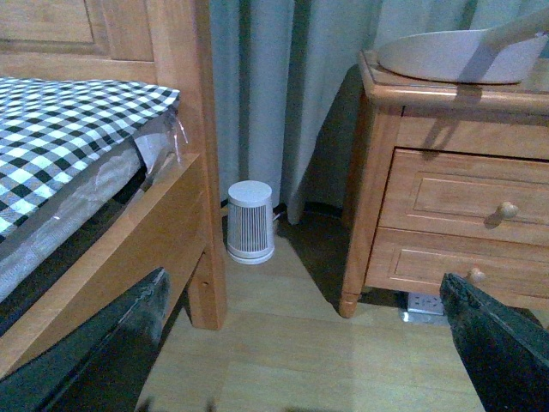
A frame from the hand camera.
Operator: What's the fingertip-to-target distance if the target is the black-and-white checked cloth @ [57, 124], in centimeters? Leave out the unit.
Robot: 29.5
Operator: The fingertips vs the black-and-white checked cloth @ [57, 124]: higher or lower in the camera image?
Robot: lower
